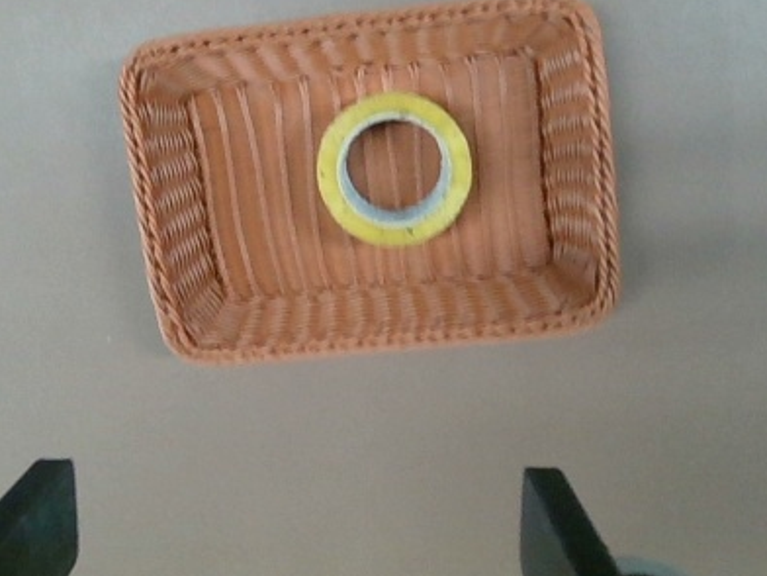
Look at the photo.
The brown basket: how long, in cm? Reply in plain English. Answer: Maybe 34.5 centimeters.
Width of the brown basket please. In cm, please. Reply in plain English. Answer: Around 24.5 centimeters, I'd say.
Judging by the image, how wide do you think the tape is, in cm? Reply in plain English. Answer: Around 11.2 centimeters across.
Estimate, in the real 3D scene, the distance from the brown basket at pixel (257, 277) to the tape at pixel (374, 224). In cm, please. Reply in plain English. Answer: approx 12.3 centimeters
